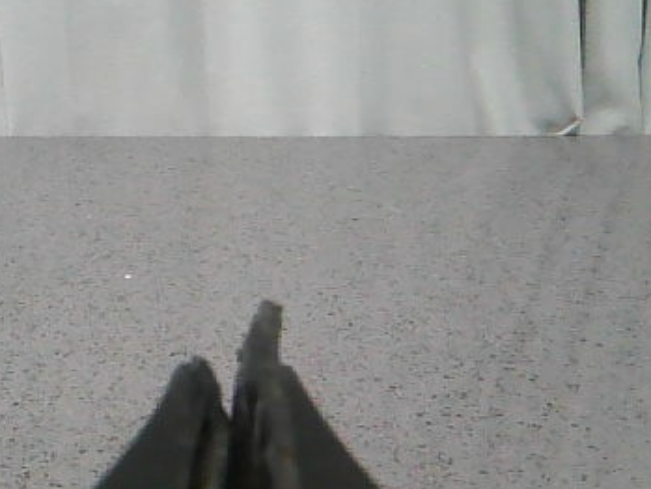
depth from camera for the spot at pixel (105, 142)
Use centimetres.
82.4 centimetres
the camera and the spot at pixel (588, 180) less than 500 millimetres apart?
no
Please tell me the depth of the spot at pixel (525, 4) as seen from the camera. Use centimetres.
82.0 centimetres
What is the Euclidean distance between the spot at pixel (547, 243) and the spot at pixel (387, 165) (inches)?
7.0 inches
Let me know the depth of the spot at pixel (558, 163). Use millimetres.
805 millimetres
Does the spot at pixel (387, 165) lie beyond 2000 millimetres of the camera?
no
